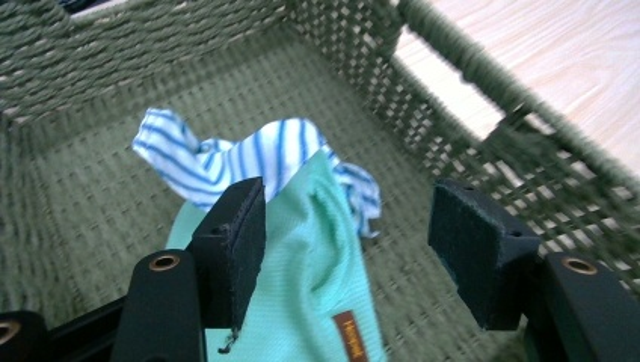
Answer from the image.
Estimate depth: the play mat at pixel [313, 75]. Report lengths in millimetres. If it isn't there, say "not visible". not visible
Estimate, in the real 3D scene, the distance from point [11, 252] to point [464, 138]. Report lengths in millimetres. Estimated: 268 millimeters.
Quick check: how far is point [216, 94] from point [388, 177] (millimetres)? Roughly 165 millimeters.
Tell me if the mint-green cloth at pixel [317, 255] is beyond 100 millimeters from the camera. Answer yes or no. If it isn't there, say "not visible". Yes.
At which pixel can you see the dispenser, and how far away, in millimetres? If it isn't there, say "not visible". not visible
